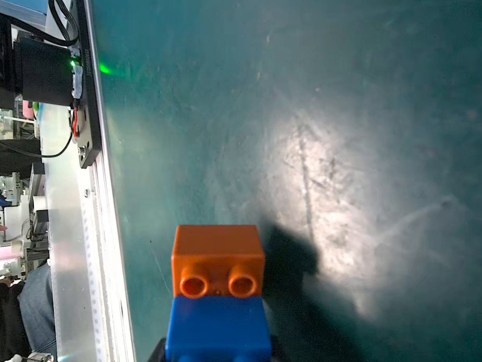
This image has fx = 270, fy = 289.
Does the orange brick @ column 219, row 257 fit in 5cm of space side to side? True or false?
True.
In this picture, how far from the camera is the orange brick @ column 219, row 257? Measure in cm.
8.9cm.
